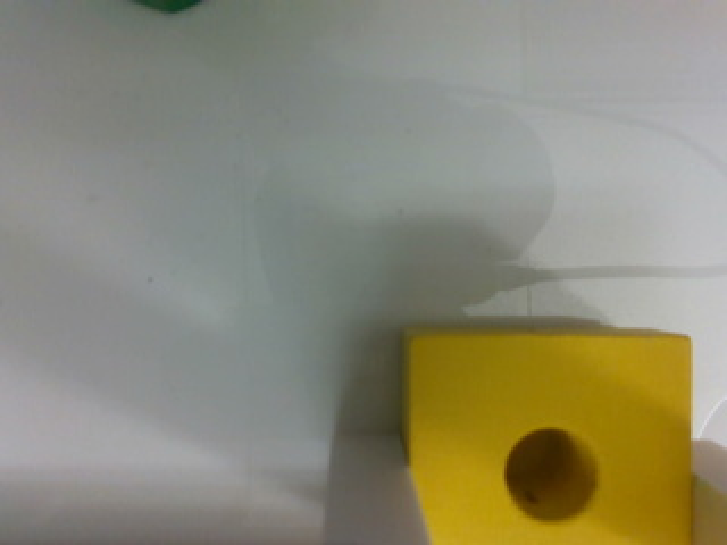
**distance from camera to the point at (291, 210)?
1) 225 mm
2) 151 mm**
2)

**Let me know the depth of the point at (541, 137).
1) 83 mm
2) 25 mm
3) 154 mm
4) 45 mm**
3)

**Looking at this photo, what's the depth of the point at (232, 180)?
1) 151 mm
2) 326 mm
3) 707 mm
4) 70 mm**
1)

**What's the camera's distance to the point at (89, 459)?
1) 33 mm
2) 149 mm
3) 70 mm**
2)

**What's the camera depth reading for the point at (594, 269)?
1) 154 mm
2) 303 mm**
1)

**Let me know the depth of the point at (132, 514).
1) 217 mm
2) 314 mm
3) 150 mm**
3)

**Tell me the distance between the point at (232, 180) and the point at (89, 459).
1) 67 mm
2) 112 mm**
1)

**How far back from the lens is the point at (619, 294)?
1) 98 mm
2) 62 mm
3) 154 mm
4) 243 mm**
3)

